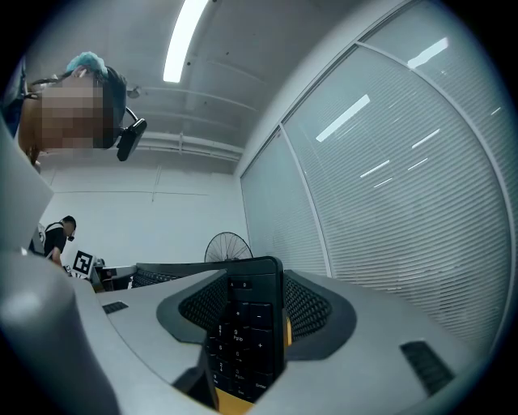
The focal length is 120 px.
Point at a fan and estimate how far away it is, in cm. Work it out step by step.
Location: (225, 246)
Edge pixels: (207, 248), (246, 244)
Size in the image = √((246 − 207)² + (248 − 244)²) = 39 px
True size ≈ 44.8 cm
Depth = focal length × true size ÷ size in the image = 120 × 44.8 ÷ 39 = 137.8 cm
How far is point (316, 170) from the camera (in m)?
0.821
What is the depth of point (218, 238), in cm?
134.0
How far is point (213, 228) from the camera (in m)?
1.656
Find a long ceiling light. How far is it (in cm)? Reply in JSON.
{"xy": [324, 134], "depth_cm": 74.3}
